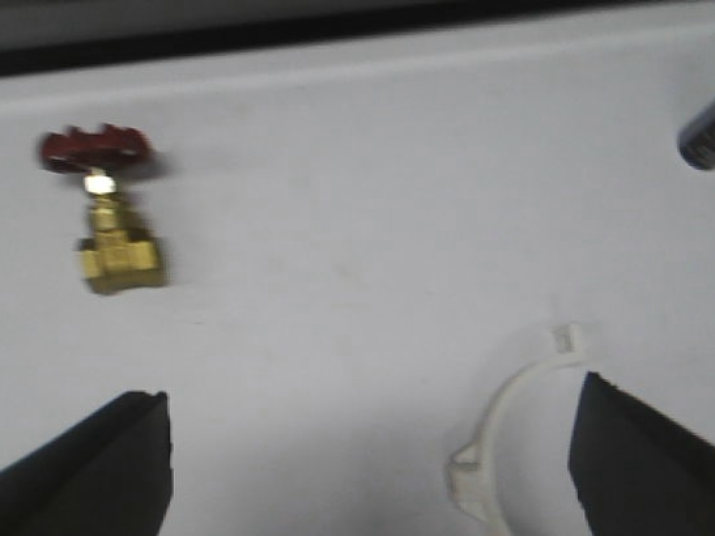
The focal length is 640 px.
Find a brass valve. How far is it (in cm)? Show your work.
Location: (120, 255)
Edges: (93, 134), (112, 292)
Size in pixels = sqrt((112 - 93)^2 + (292 - 134)^2) = 159 px
Real size: about 7.5 cm
Depth = focal length * real size / size in pixels = 640 * 7.5 / 159 = 30.2 cm
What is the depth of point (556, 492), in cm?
31.6
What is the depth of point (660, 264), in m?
0.356
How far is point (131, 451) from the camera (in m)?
0.096
